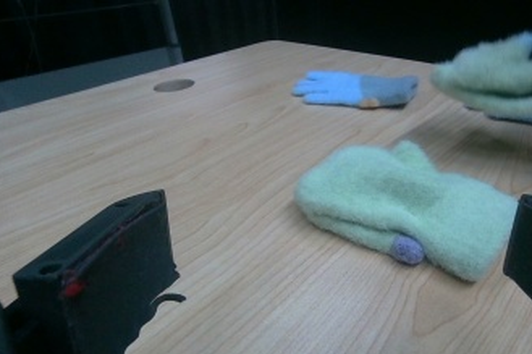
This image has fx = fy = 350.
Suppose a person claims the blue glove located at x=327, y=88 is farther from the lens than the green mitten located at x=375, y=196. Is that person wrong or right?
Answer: Right
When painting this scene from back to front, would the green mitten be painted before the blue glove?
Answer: No
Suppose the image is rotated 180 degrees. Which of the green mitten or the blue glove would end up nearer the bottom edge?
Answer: The blue glove
